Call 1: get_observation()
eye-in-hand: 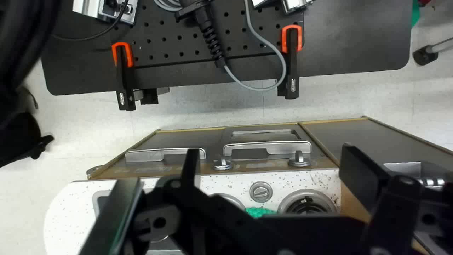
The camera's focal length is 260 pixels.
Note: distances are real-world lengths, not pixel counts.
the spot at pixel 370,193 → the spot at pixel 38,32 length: 52.4 cm
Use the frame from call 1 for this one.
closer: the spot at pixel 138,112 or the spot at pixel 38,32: the spot at pixel 38,32
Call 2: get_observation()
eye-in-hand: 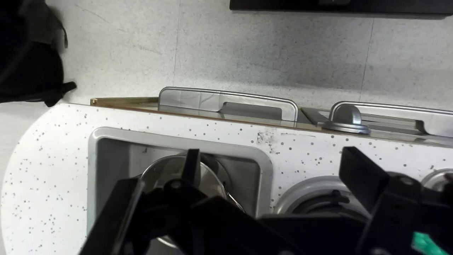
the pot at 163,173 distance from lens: 36.2 cm
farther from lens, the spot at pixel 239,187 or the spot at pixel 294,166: the spot at pixel 239,187
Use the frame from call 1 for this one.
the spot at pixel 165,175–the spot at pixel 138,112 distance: 64.3 cm
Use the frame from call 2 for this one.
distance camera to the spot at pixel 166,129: 32.8 cm
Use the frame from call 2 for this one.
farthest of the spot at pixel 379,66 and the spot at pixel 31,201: the spot at pixel 379,66
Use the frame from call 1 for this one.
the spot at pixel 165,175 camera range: 64.4 cm
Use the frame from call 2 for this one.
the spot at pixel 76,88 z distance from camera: 102.8 cm
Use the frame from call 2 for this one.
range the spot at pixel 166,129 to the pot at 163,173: 7.2 cm
